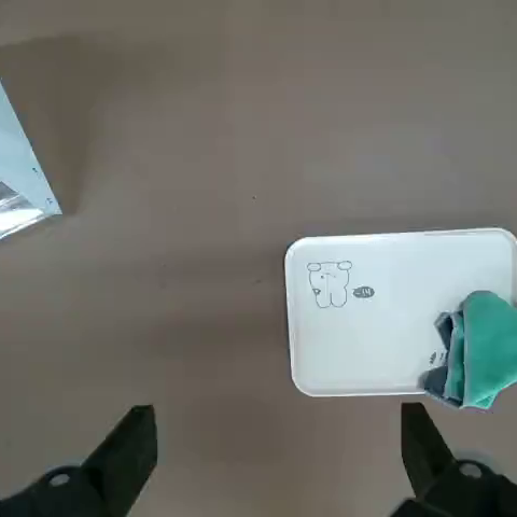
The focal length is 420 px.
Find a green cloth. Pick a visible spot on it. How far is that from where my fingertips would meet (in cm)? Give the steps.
Where the fingertips would meet: at (282, 406), depth ≈ 15.6 cm
Green cloth: at (495, 349), depth ≈ 51.6 cm
Forward = object depth − fingertip depth = 51.6 − 15.6 = 36.0 cm
Right of the fingertips ≈ 24.6 cm
Down from the fingertips ≈ 5.6 cm
Straight-line distance = √(forward² + right² + down²) = √(36.0² + 24.6² + 5.6²) = 44.0 cm
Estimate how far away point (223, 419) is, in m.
0.594
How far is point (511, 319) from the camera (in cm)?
51.3
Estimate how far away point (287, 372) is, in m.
0.581
